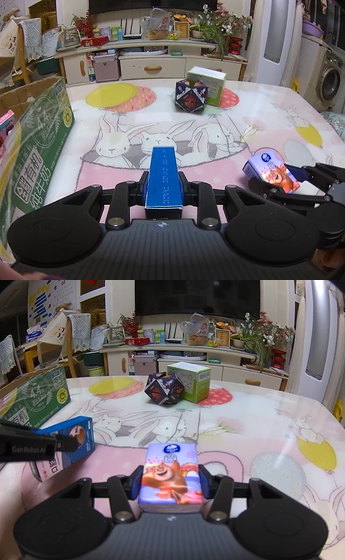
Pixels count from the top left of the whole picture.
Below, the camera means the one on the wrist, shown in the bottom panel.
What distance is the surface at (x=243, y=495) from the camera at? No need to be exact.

about 8 cm

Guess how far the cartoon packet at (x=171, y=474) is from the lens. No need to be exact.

about 11 cm

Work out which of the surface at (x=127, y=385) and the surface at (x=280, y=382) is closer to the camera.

the surface at (x=127, y=385)

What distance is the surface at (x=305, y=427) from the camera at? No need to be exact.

about 25 cm

